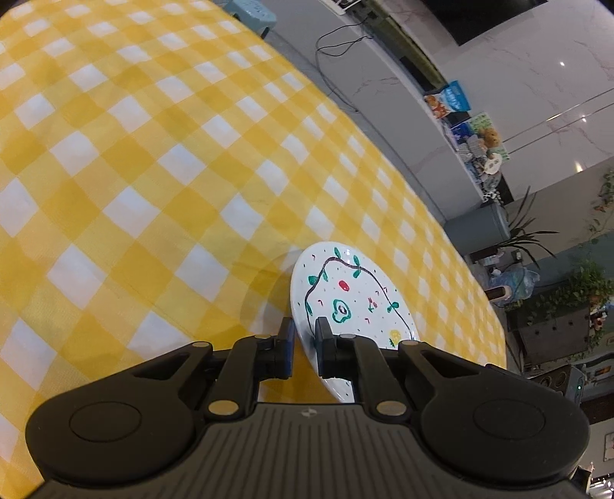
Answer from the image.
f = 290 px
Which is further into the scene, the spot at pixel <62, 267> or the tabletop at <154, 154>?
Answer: Looks like the tabletop at <154, 154>.
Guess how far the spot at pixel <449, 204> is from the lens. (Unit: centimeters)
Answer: 170.8 centimeters or so.
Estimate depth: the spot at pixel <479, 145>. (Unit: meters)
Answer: Estimated at 1.466 meters.
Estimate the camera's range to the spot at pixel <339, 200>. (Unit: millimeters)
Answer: Close to 311 millimeters.
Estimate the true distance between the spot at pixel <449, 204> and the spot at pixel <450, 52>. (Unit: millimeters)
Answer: 990 millimeters
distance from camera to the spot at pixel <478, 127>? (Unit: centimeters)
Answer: It's roughly 145.1 centimeters from the lens.
